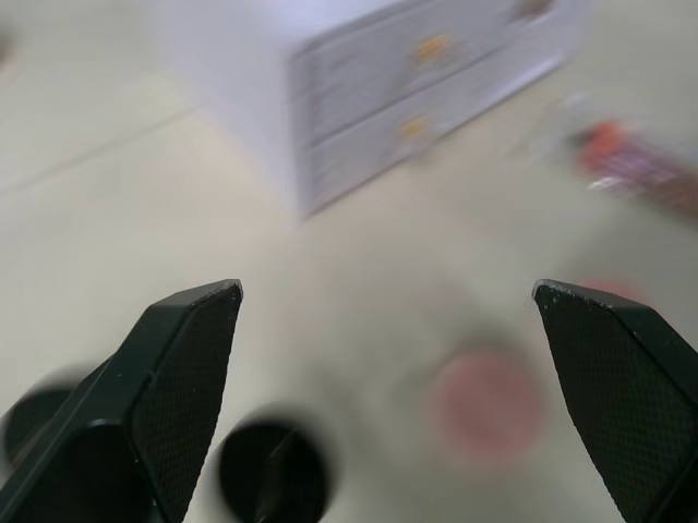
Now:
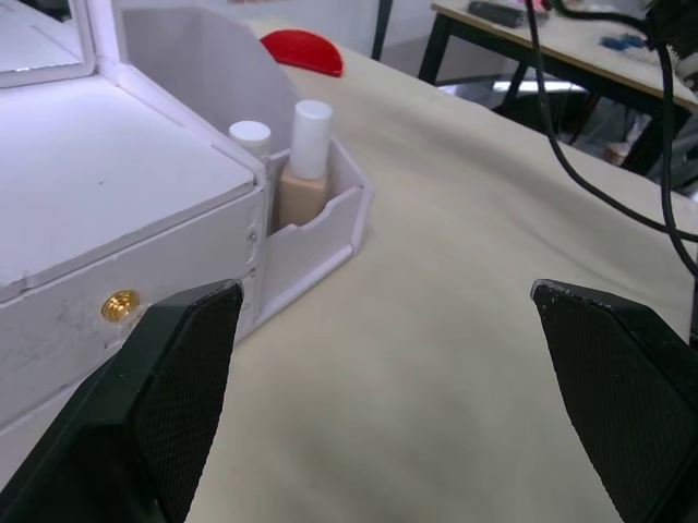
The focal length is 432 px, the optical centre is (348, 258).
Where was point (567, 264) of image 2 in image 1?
out of view
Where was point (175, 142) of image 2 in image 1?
out of view
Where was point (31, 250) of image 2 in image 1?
out of view
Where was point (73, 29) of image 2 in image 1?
out of view
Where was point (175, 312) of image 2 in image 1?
on the gripper
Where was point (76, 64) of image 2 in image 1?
out of view
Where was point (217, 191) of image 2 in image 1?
out of view
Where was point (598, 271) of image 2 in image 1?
out of view
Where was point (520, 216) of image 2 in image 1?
out of view
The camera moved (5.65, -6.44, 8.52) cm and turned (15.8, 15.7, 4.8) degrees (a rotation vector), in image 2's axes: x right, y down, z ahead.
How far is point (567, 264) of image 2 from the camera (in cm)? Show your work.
Match in image 1: out of view, so can't triangulate
Depth by eye ≈ 37.8 cm
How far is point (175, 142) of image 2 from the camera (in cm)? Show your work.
Match in image 1: out of view, so can't triangulate
Depth by eye ≈ 21.1 cm
